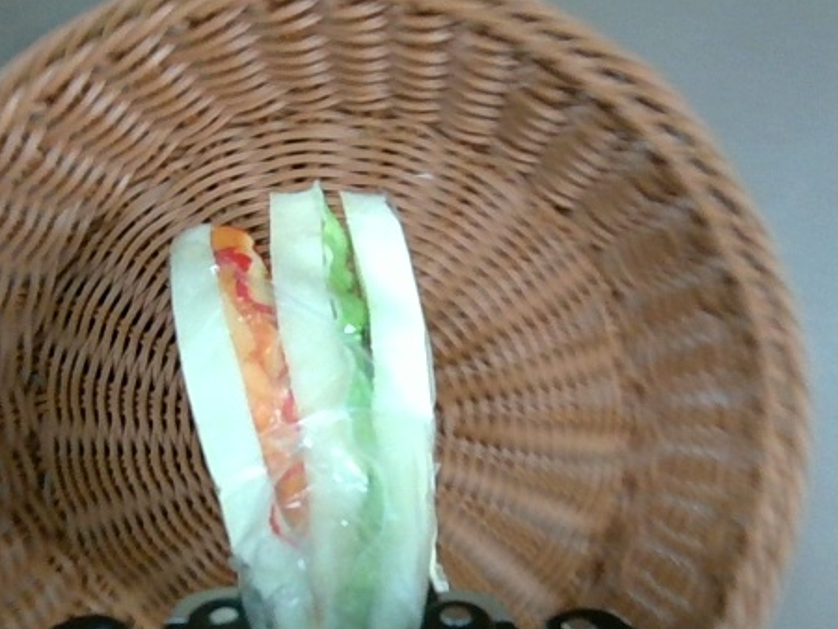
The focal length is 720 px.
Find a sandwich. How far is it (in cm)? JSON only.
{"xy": [313, 466], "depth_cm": 12.9}
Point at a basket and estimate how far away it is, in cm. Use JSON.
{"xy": [581, 281], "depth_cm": 25.5}
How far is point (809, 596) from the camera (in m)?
0.28
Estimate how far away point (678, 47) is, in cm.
26.4
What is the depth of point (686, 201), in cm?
21.4
